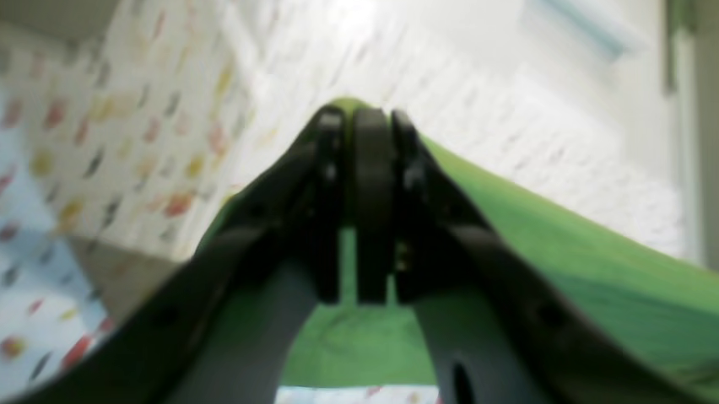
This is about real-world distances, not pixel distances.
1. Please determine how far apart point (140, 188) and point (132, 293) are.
7.4 centimeters
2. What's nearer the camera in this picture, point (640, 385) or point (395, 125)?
Point (640, 385)
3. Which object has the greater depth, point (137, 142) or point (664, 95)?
Point (664, 95)
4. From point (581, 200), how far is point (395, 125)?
58.1 centimeters
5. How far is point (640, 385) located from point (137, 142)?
35.4 centimeters
